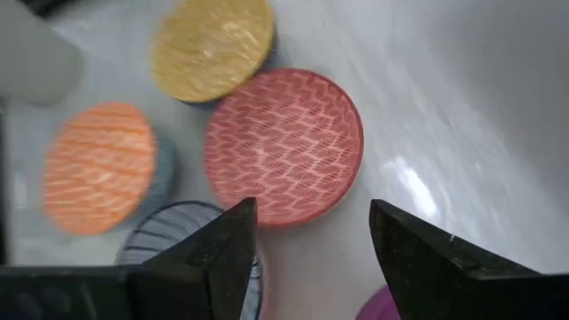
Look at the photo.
Question: How far apart are point (186,48) and point (16,75) in real space, point to point in m? Use a full sentence.
Answer: The distance from point (186,48) to point (16,75) is 0.206 m.

Question: How far apart are point (390,300) and point (546,196) in real space, point to point in m? Use a full sentence.
Answer: The distance from point (390,300) to point (546,196) is 0.129 m.

Question: How far apart are point (539,192) and point (453,36) in real space, point to point in m? Use a full sentence.
Answer: The distance from point (539,192) to point (453,36) is 0.136 m.

